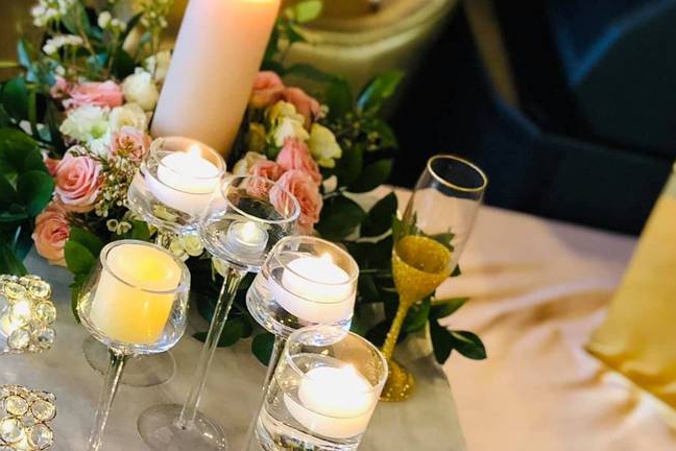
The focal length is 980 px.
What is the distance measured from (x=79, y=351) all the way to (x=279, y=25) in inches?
21.9

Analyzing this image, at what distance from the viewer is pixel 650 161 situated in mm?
1934

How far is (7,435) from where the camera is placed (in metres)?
0.78

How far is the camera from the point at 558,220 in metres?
1.98

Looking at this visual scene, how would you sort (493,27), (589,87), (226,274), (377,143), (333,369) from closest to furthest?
(333,369) < (226,274) < (377,143) < (589,87) < (493,27)

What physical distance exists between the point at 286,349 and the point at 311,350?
3 centimetres

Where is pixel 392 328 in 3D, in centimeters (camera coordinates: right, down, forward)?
(6, 11, 106)

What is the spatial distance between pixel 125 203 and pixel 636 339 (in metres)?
0.85

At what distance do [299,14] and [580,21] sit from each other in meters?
0.84

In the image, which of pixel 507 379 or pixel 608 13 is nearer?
pixel 507 379

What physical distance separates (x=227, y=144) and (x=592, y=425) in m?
0.66

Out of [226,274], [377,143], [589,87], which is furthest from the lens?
[589,87]

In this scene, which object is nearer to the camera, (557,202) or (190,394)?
(190,394)

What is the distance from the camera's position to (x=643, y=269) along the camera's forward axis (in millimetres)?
1489

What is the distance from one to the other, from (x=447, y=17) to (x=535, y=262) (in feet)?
2.32

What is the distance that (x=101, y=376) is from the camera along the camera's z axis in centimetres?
92

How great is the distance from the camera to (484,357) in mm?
1103

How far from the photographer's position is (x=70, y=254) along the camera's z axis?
894mm

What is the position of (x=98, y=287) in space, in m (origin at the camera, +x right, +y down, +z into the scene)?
(-0.17, 0.04, 0.68)

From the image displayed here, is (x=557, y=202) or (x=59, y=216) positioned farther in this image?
(x=557, y=202)

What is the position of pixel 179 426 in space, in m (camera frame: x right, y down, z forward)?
(-0.15, 0.18, 0.90)

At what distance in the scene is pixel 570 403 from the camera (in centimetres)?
140

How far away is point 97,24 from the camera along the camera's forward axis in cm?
129
